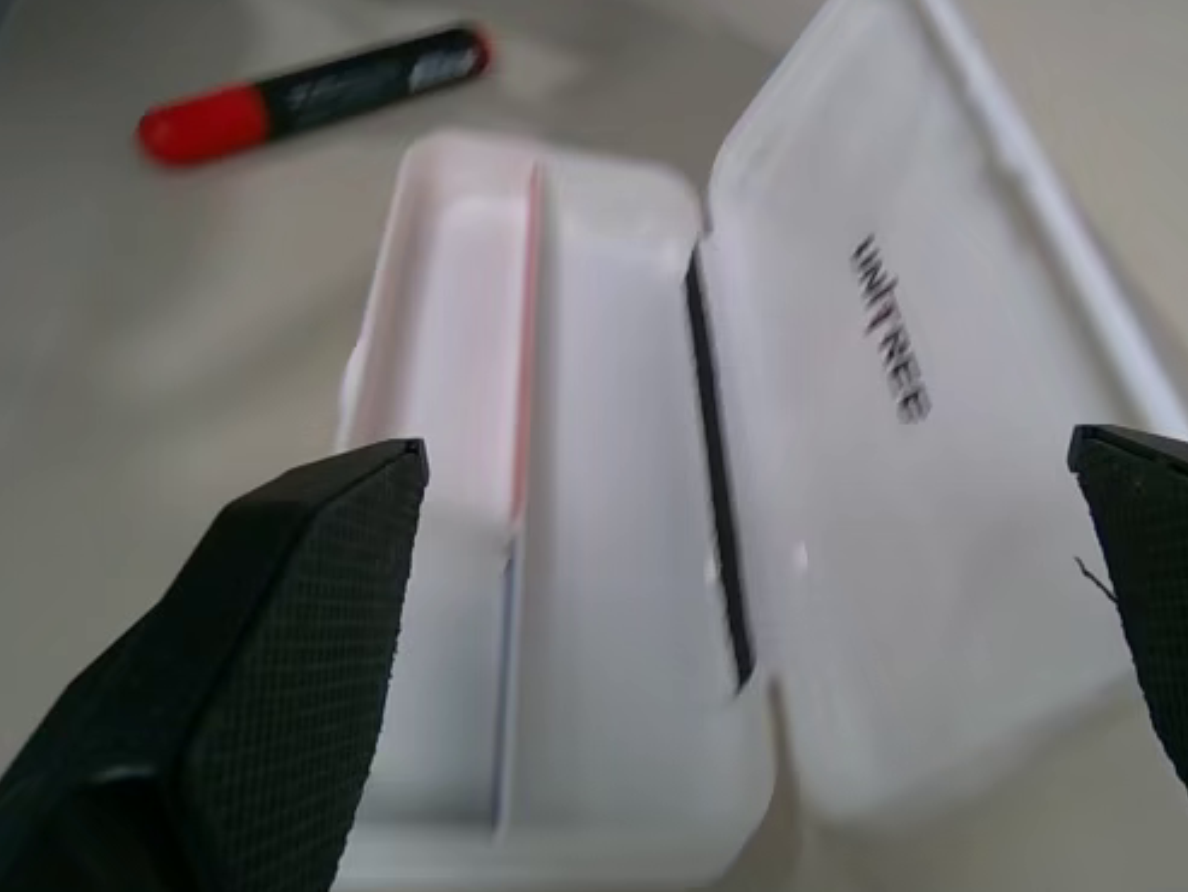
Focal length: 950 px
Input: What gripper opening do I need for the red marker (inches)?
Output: 0.7
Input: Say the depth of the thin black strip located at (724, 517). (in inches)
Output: 9.0
